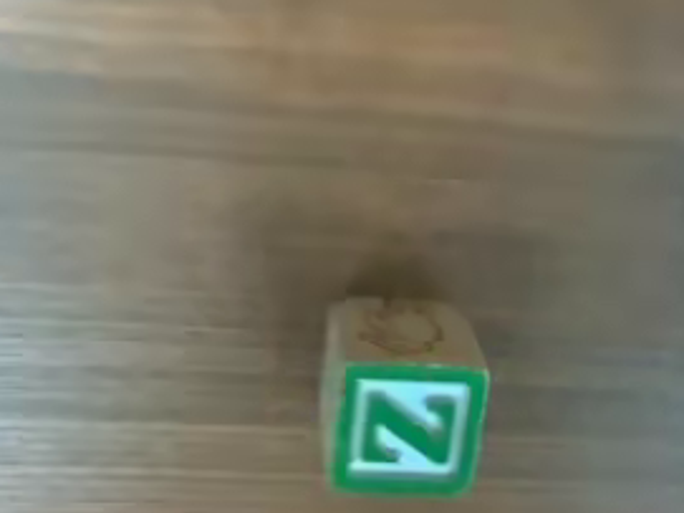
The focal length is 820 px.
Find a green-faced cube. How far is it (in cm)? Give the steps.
Pixel: (405, 365)
Endpoints: (405, 301), (405, 494)
Size in pixels = 494 - 301 = 193 px
Actual size ≈ 4.0 cm
Distance from the camera = focal length · actual size / size in pixels = 820 · 4.0 / 193 = 17.0 cm
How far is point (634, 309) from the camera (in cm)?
19.3
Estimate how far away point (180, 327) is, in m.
0.187
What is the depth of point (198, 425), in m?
0.194
